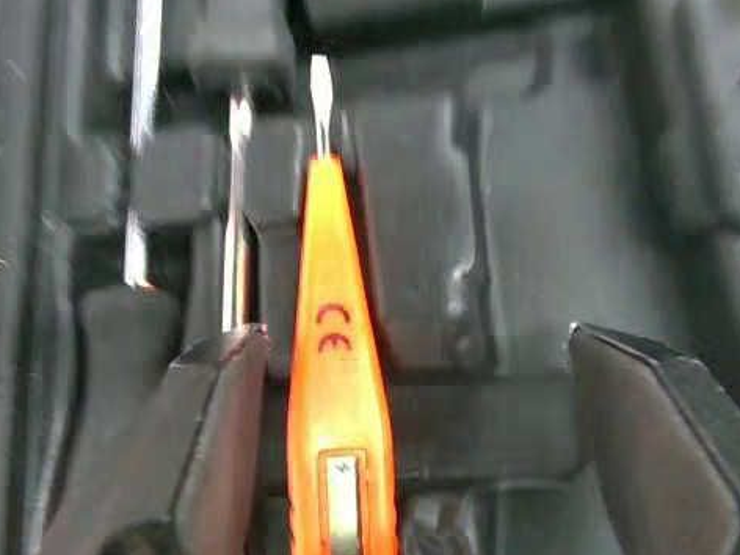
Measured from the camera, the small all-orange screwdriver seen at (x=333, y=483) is 98 millimeters away.
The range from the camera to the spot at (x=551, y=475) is 102 millimeters.
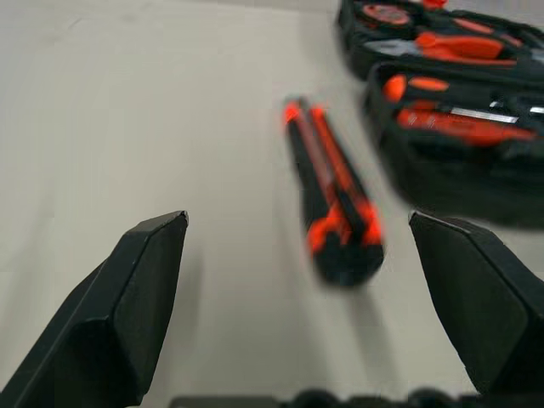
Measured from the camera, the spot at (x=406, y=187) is 204 millimeters away.
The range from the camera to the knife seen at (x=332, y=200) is 172 millimeters.
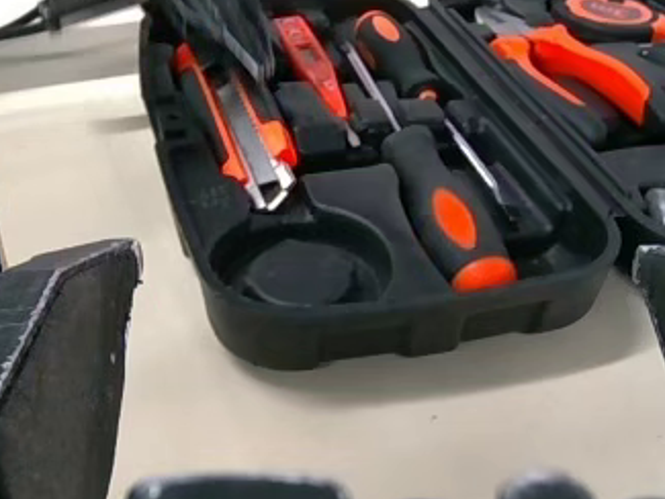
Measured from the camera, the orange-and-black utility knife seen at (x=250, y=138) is 309 millimeters away.
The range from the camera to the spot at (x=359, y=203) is 282 millimeters.
